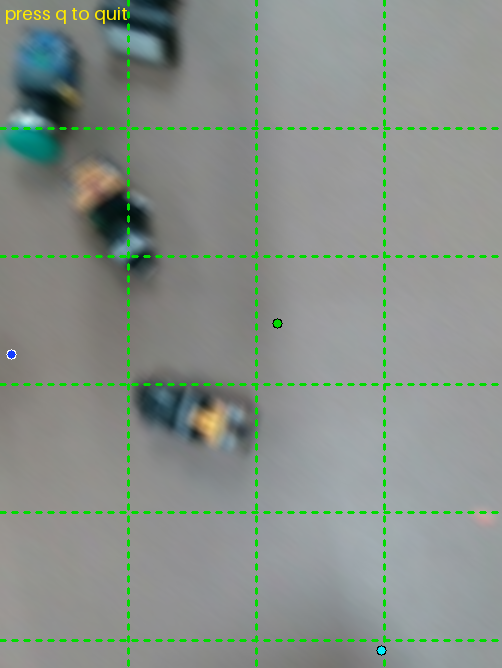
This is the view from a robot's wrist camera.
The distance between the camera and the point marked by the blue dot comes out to 48.1 centimeters.
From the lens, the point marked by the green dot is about 46.7 centimeters away.
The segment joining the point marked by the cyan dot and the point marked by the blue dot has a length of 31.3 centimeters.
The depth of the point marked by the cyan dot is 43.4 centimeters.
